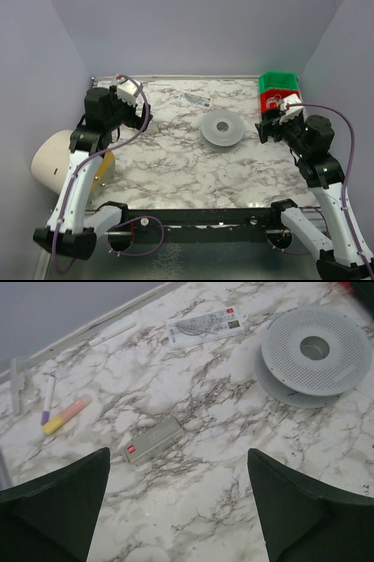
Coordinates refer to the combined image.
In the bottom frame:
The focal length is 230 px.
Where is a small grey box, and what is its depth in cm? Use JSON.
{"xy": [153, 439], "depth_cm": 41.7}
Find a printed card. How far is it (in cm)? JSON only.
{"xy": [205, 325], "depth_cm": 54.5}
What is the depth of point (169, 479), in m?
0.448
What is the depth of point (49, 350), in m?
0.572
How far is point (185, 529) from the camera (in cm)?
41.9
